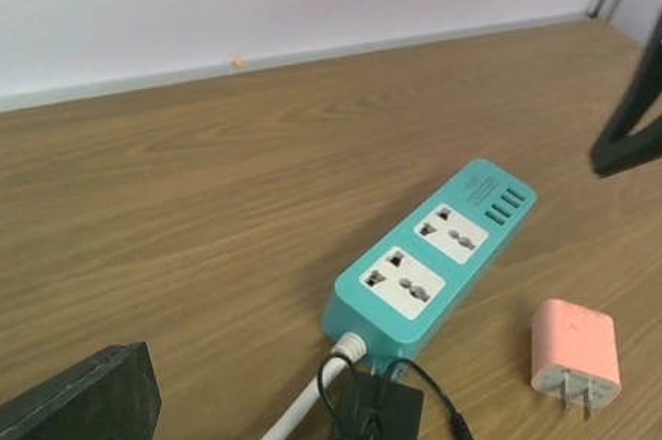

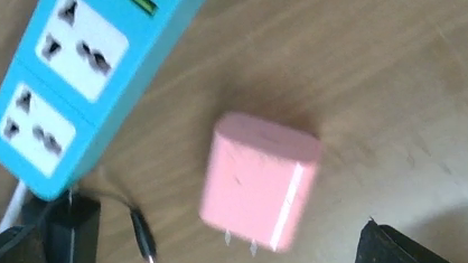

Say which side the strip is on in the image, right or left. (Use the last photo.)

left

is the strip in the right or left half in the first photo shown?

right

